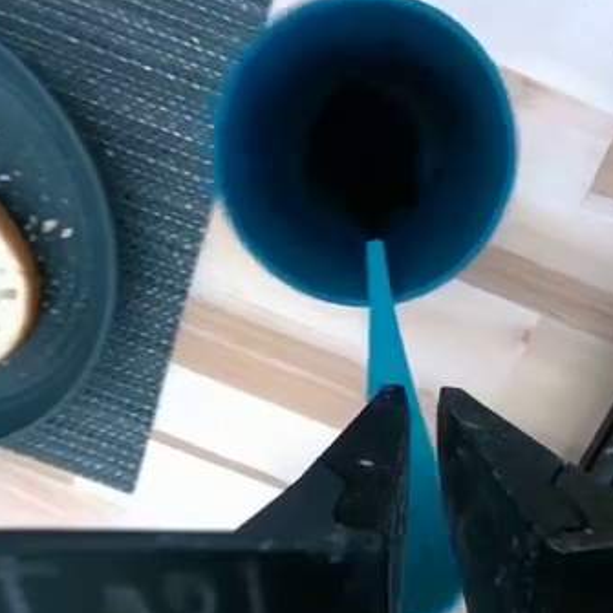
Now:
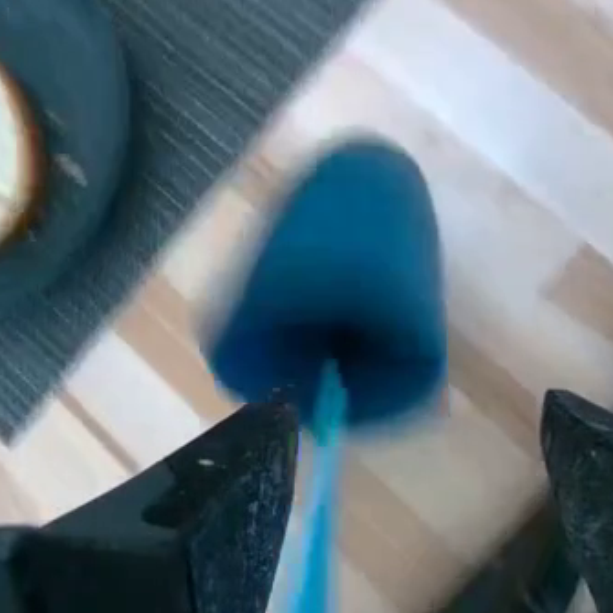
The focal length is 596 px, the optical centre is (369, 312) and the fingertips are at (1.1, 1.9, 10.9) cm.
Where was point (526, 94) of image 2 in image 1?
out of view
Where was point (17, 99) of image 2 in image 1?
out of view
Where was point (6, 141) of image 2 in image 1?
out of view
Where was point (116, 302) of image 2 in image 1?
[170, 340]
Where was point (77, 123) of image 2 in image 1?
[29, 177]
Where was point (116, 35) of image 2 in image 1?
[29, 70]
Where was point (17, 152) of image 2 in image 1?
out of view
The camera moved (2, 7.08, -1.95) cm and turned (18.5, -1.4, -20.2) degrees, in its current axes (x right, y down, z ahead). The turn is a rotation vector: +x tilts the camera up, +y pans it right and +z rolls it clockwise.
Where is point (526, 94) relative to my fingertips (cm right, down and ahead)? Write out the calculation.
Same point in image 1: out of view, so can't triangulate
Depth ≈ 26.7 cm
Right of the camera = (x − centre x) × depth / focal length = (526 − 369) × 26.7 / 596 = 7.0 cm
Down from the camera = (y − centre y) × depth / focal length = (94 − 312) × 26.7 / 596 = -9.8 cm
Offset = (right, down, depth) − fingertips = (7.0, -9.8, 26.7) − (1.1, 1.9, 10.9) = (5.9, -11.7, 15.8) cm
Would the fingertips close on that exact spot? no
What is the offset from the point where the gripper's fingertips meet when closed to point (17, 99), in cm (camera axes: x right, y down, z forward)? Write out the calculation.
Same point in image 1: out of view, so can't triangulate
Depth ≈ 27.2 cm
Right of the camera ≈ -16.3 cm
Down from the camera ≈ -9.8 cm
Offset = (right, down, depth) − fingertips = (-16.3, -9.8, 27.2) − (1.1, 1.9, 10.9) = (-17.4, -11.7, 16.3) cm
Would the fingertips close on that exact spot? no
